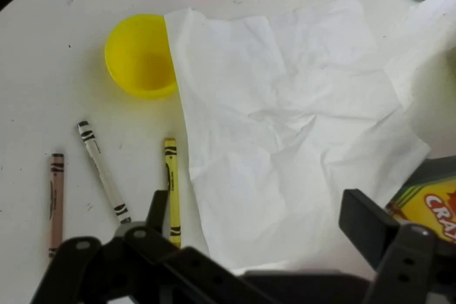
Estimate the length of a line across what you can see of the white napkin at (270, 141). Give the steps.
Physical size ≈ 18.2 cm
Edges: (189, 154), (403, 120)
Size in pixels = √((403 - 189)² + (154 - 120)²) = 217 px
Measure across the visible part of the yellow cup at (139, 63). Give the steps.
Physical size ≈ 5.9 cm
Edges: (130, 17), (146, 98)
Size in pixels = √((146 - 130)² + (98 - 17)²) = 83 px
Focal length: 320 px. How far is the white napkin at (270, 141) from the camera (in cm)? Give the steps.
Depth = focal length × physical size / size in pixels = 320 × 18.2 / 217 = 26.8 cm
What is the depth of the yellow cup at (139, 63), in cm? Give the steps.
Depth = focal length × physical size / size in pixels = 320 × 5.9 / 83 = 22.7 cm
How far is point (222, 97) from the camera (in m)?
0.259
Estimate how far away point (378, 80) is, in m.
0.273
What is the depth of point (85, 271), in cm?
9.6
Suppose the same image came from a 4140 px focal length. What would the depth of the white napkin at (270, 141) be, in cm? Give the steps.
Depth = focal length × physical size / size in pixels = 4140 × 18.2 / 217 = 347.2 cm
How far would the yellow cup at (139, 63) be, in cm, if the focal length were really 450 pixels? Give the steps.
Depth = focal length × physical size / size in pixels = 450 × 5.9 / 83 = 32.0 cm
